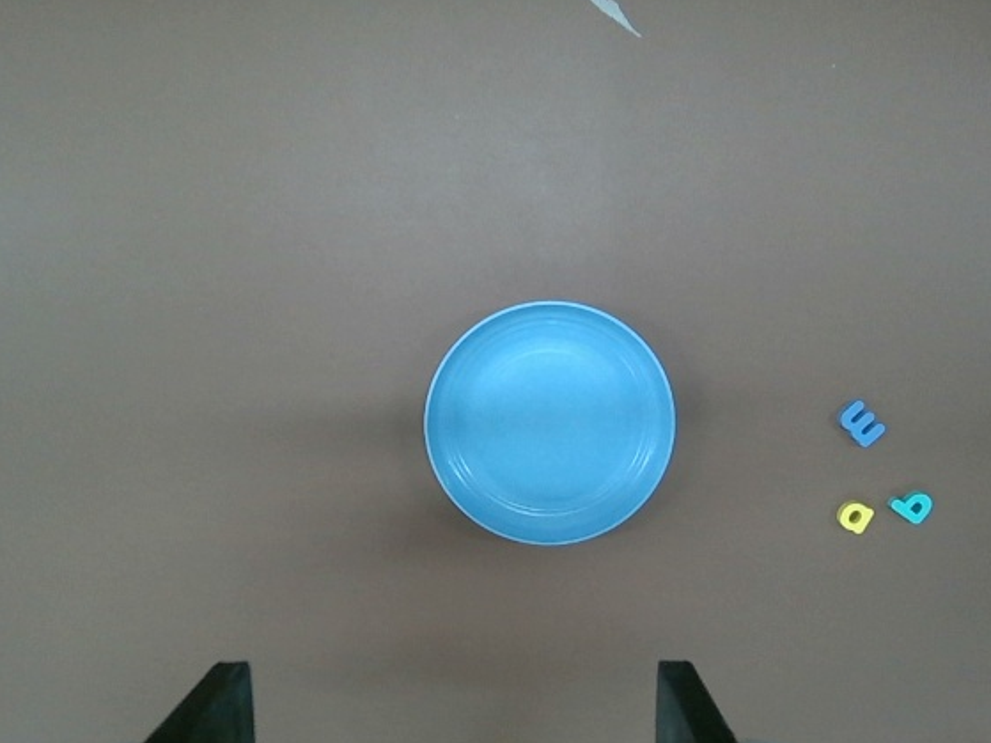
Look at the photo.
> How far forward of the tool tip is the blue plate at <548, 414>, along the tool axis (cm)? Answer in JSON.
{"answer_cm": 40.1}
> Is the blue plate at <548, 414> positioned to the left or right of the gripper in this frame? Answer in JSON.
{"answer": "right"}
